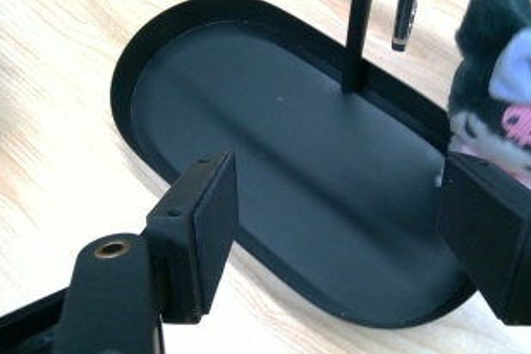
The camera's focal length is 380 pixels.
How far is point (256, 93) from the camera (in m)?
0.293
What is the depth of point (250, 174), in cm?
27.1
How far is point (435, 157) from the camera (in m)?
0.271
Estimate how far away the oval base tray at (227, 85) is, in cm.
27.8
